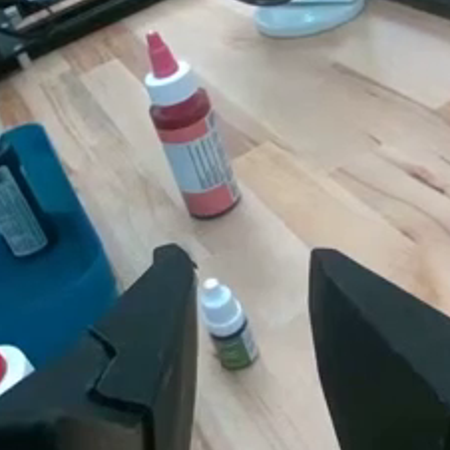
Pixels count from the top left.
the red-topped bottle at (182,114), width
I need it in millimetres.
Something like 34 mm.
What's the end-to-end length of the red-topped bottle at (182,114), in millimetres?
Best guess, 119 mm.
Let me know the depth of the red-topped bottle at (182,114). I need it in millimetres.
It's roughly 361 mm from the lens.
